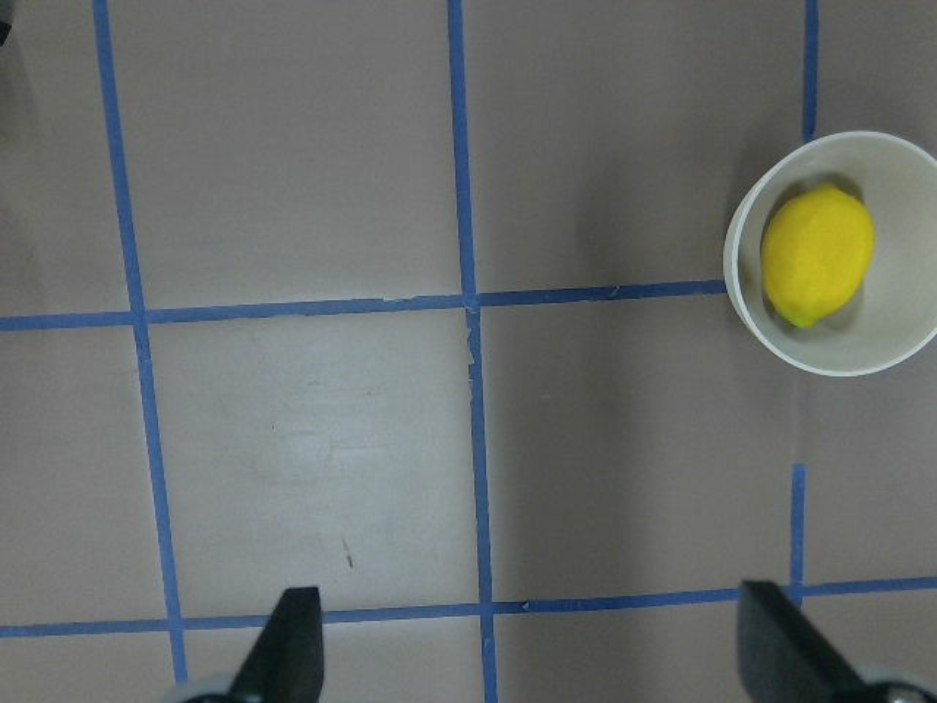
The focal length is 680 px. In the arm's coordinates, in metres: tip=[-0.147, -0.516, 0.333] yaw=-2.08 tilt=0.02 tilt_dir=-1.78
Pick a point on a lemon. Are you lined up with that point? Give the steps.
Lemon: at (817, 245)
Going straight down, the gripper lands at: (484, 383)
Error right in the picture ≈ 0.209 m
Error up in the picture ≈ 0.091 m
Picture right, in the arm's axes = (cos(yaw), sin(yaw)) = (cos(-2.08), sin(-2.08)) = (-0.487, -0.873)
Picture up, in the arm's axes = (-sin(yaw), cos(yaw)) = (0.873, -0.487)
Move = error right * picture right + error up * picture up = 0.209 * (-0.487, -0.873) + 0.091 * (0.873, -0.487) = (-0.022, -0.227) m
New position = tip + move = (-0.147, -0.516) + (-0.022, -0.227) = (-0.169, -0.743) m
Distance to move = sqrt((-0.022)^2 + (-0.227)^2) = 0.228 m
Lined up (within 0.02 m)? 0.228 >= 0.02, so no
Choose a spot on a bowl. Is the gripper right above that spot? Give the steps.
Bowl: at (886, 322)
Going straight down, the gripper lands at: (484, 383)
Error right in the picture ≈ 0.269 m
Error up in the picture ≈ 0.040 m
Picture right, in the arm's axes = (cos(yaw), sin(yaw)) = (cos(-2.08), sin(-2.08)) = (-0.487, -0.873)
Picture up, in the arm's axes = (-sin(yaw), cos(yaw)) = (0.873, -0.487)
Move = error right * picture right + error up * picture up = 0.269 * (-0.487, -0.873) + 0.040 * (0.873, -0.487) = (-0.096, -0.254) m
New position = tip + move = (-0.147, -0.516) + (-0.096, -0.254) = (-0.243, -0.770) m
Distance to move = sqrt((-0.096)^2 + (-0.254)^2) = 0.272 m
Lined up (within 0.02 m)? 0.272 >= 0.02, so no
